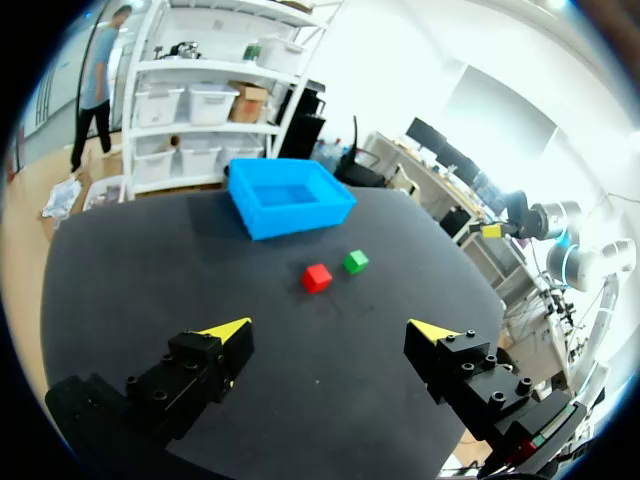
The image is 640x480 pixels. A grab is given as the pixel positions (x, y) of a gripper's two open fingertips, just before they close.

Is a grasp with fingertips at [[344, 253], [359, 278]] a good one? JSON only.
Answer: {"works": true}

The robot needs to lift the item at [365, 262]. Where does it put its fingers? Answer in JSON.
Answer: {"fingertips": [[343, 253], [362, 277]]}

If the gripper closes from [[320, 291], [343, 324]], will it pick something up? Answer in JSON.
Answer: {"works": false, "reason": "finger_hits_object"}

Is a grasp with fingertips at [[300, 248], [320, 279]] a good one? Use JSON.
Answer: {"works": false, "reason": "finger_hits_object"}

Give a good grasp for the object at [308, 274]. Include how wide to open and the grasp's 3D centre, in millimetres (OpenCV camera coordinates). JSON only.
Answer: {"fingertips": [[303, 267], [325, 297]], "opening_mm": 63, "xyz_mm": [-24, 59, 331]}

